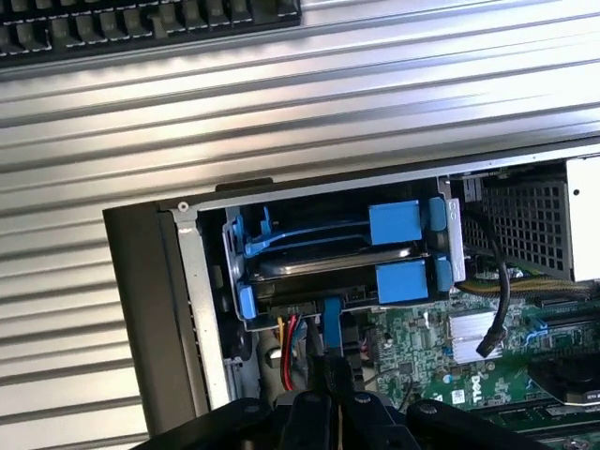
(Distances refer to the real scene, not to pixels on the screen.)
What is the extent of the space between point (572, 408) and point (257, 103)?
0.40 m

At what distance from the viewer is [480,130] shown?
34.8 centimetres

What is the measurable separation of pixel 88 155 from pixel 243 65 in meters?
0.17

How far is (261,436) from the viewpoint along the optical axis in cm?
9.5

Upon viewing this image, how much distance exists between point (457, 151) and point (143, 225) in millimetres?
293

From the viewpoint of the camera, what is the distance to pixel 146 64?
1.099 feet

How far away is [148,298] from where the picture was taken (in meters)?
0.18

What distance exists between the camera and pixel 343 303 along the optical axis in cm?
19.1

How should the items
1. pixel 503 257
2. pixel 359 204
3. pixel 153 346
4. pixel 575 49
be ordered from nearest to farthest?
1. pixel 153 346
2. pixel 359 204
3. pixel 503 257
4. pixel 575 49

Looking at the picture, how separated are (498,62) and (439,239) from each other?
0.24 m

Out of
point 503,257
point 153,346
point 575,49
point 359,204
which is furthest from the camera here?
point 575,49

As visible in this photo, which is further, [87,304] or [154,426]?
[87,304]

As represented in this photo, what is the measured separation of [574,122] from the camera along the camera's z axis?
13.71 inches

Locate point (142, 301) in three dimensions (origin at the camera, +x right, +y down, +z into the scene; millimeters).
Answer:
(-77, 35, 181)

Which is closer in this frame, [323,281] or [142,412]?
[323,281]

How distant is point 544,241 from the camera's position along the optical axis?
0.21m

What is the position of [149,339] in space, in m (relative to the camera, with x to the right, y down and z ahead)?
(-0.075, 0.055, 0.183)

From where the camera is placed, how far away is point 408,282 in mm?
196

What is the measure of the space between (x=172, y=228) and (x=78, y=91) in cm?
24.8

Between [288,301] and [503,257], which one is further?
[503,257]

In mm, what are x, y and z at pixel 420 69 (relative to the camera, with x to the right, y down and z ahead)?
(113, -149, 341)

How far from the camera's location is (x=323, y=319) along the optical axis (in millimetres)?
193

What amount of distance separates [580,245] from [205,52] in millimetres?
322
